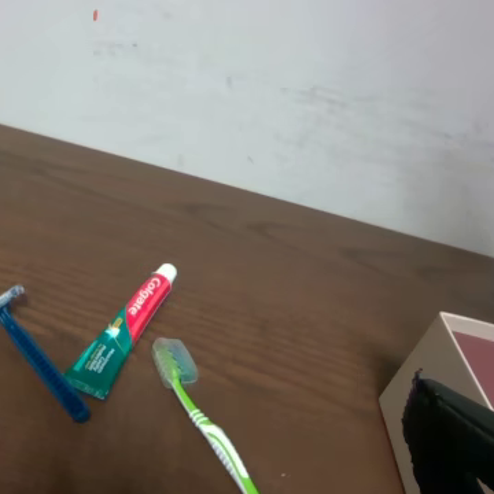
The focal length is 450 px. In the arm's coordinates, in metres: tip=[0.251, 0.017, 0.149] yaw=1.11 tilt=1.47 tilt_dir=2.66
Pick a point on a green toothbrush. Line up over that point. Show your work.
Green toothbrush: pixel (173, 358)
Spot straight below the gripper: below the image
Gap right in the image ≈ 0.031 m
Gap up in the image ≈ 0.164 m
Image right, in the arm's axes = (cos(yaw), sin(yaw)) = (cos(1.11), sin(1.11)) = (0.445, 0.896)
Image up, in the arm's axes = (-sin(yaw), cos(yaw)) = (-0.896, 0.445)
Move = gap right * image right + gap up * image up = 0.031 * (0.445, 0.896) + 0.164 * (-0.896, 0.445) = (-0.133, 0.101) m
New position = tip + move = (0.251, 0.017) + (-0.133, 0.101) = (0.118, 0.118) m
Distance to move = sqrt((-0.133)^2 + 0.101^2) = 0.167 m
Lined up before moving (within 0.02 m)? 0.167 >= 0.02, so no
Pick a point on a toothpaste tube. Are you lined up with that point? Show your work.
Toothpaste tube: pixel (93, 371)
Spot straight below the gripper: below the image
Gap right in the image ≈ -0.021 m
Gap up in the image ≈ 0.141 m
Image right, in the arm's axes = (cos(yaw), sin(yaw)) = (cos(1.11), sin(1.11)) = (0.445, 0.896)
Image up, in the arm's axes = (-sin(yaw), cos(yaw)) = (-0.896, 0.445)
Move = gap right * image right + gap up * image up = -0.021 * (0.445, 0.896) + 0.141 * (-0.896, 0.445) = (-0.136, 0.044) m
New position = tip + move = (0.251, 0.017) + (-0.136, 0.044) = (0.115, 0.061) m
Distance to move = sqrt((-0.136)^2 + 0.044^2) = 0.143 m
Lined up (within 0.02 m)? 0.143 >= 0.02, so no
